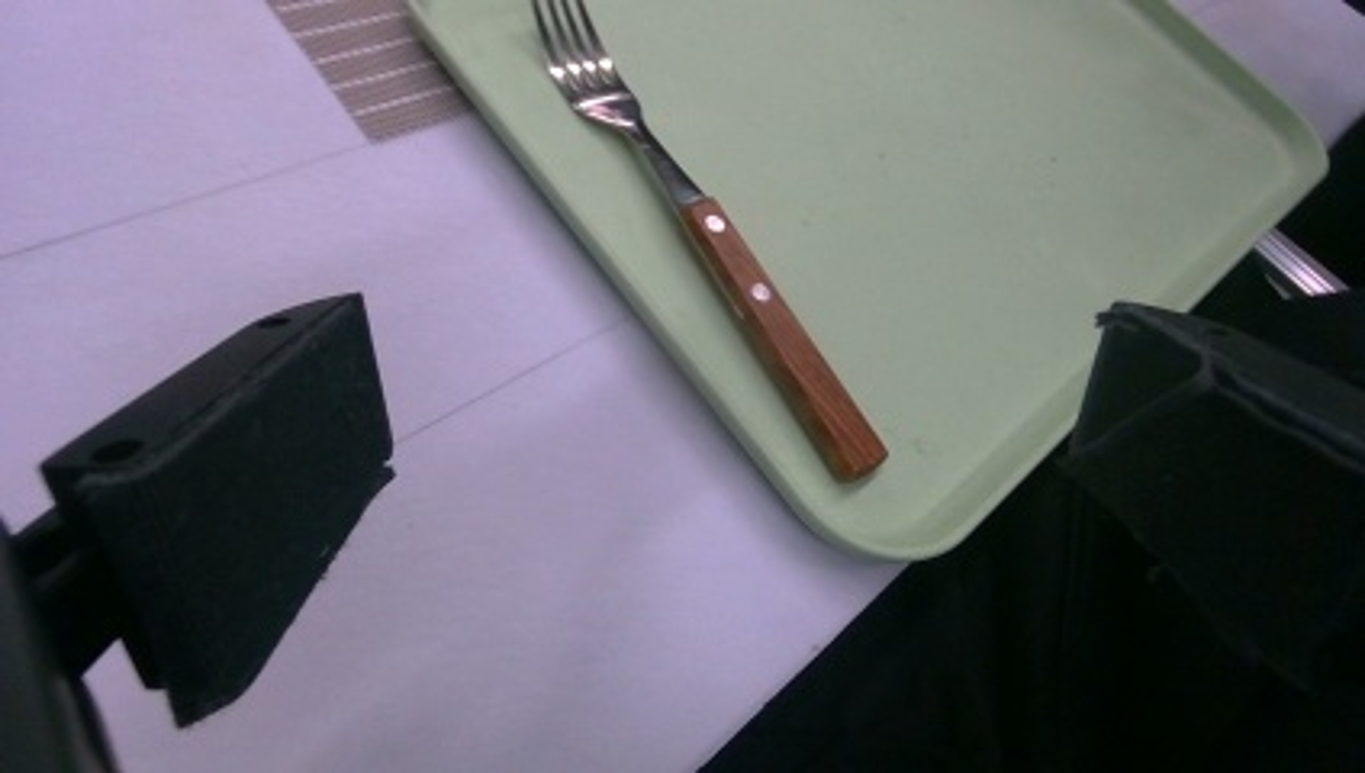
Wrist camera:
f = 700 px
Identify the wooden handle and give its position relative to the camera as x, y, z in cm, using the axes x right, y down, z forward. (4.5, 1.3, 20.0)
